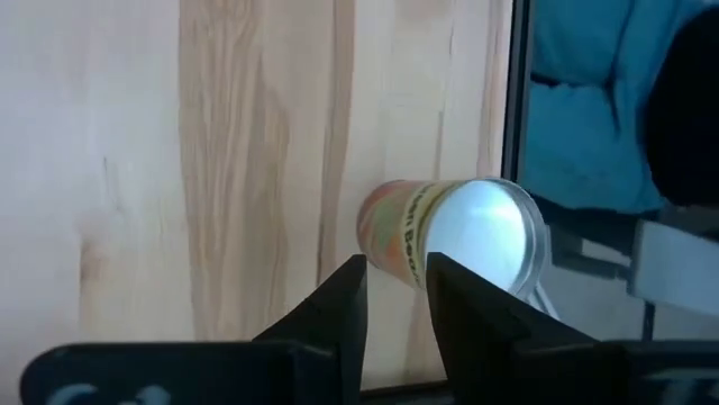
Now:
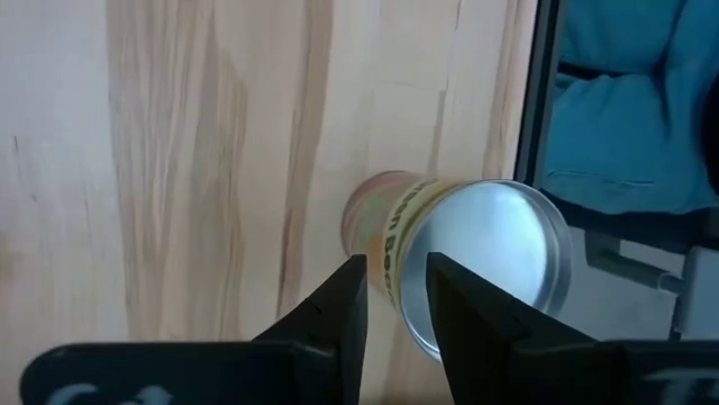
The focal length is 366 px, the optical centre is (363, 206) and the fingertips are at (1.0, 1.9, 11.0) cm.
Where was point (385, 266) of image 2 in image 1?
[407, 254]
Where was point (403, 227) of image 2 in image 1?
[418, 223]
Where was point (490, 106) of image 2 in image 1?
[479, 122]
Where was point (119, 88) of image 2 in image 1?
[187, 117]
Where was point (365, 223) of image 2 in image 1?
[380, 227]
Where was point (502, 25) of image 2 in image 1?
[485, 54]
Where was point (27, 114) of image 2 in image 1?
[114, 139]
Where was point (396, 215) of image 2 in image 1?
[409, 214]
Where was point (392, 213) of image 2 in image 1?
[406, 212]
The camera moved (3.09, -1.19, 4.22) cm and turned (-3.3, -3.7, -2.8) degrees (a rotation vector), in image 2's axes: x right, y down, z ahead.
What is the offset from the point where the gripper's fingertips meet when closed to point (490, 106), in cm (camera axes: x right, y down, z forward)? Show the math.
In image 1: (479, 122)
Lens distortion: small
With the camera's turn undone = (479, 122) rotated by (3.3, 3.7, 2.8) degrees = (512, 104)
Disparity in x = 512 − 490 = 22 px
Pixels from centre = 512 − 363 = 149 px
Depth = (focal length × move right − pixels from centre × move ahead) / disparity = (366 × 3.09 − 149 × 4.22) / 22 = (1130.94 − 628.78) / 22 = 502.16 / 22 = 22.8 cm
Right of the camera = (x − centre x) × depth / focal length = (490 − 363) × 22.8 / 366 = 7.9 cm
Down from the camera = (y − centre y) × depth / focal length = (106 − 206) × 22.8 / 366 = -6.2 cm
From the fingertips = (right, down, depth) − fingertips = (7.9, -6.2, 22.8) − (1.0, 1.9, 11.0) = (6.9, -8.1, 11.8) cm
Would the fingertips close on that exact spot? no
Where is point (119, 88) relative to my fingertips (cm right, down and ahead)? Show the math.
In image 1: (187, 117)
Lens distortion: small
With the camera's turn undone = (187, 117) rotated by (3.3, 3.7, 2.8) degrees = (218, 89)
Disparity in x = 218 − 119 = 99 px
Pixels from centre = 218 − 363 = -145 px
Depth = (focal length × move right − pixels from centre × move ahead) / disparity = (366 × 3.09 − (-145) × 4.22) / 99 = (1130.94 − (-611.9)) / 99 = 1742.84 / 99 = 17.6 cm
Right of the camera ≈ -11.9 cm
Down from the camera ≈ -5.8 cm
From the fingertips = (right, down, depth) − fingertips = (-11.9, -5.8, 17.6) − (1.0, 1.9, 11.0) = (-12.9, -7.7, 6.6) cm
Would the fingertips close on that exact spot? no
